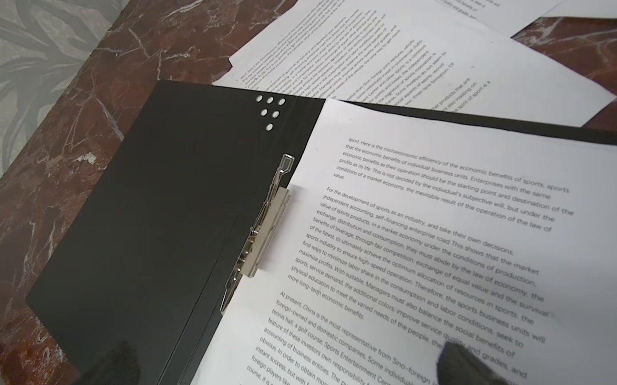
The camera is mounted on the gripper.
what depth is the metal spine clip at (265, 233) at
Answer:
232 mm
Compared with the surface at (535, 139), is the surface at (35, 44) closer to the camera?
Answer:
no
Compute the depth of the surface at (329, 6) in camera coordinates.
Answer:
349 mm
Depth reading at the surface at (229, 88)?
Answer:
354 mm
